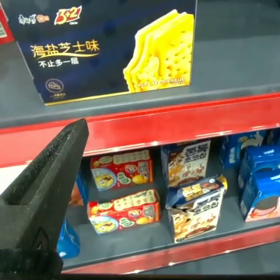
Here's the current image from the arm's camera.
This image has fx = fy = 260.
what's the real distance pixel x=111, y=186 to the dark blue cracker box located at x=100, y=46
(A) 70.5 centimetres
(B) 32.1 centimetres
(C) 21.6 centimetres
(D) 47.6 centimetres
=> (D)
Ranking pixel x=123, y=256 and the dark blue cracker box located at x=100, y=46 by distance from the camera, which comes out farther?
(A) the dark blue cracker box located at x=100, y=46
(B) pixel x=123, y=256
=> (B)
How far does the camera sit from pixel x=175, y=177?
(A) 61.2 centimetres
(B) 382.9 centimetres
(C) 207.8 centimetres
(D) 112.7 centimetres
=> (A)
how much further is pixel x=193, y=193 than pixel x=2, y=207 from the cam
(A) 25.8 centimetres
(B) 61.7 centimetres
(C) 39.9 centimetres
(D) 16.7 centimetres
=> (C)
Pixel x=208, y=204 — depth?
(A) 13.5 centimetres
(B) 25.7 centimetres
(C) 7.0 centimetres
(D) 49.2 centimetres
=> (D)
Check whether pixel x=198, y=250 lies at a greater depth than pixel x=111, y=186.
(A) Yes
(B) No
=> (B)
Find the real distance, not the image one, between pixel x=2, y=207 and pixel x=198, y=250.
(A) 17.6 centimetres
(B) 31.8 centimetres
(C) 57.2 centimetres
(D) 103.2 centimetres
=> (C)
